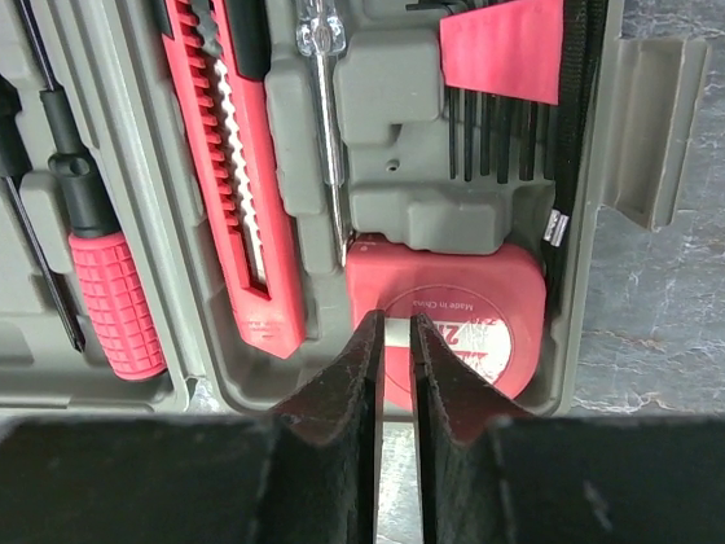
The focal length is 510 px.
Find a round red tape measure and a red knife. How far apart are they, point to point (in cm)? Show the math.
Round red tape measure: pixel (475, 314), depth ≈ 14.9 cm
Red knife: pixel (229, 147), depth ≈ 14.1 cm
Gap across the image ≈ 8.4 cm
Depth gap = 14.9 - 14.1 = 0.8 cm
Total distance = √(gap across the image² + depth gap²) = √(8.4² + 0.8²) = 8.4 cm
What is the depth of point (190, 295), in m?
0.156
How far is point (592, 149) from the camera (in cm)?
12.8
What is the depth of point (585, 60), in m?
0.120
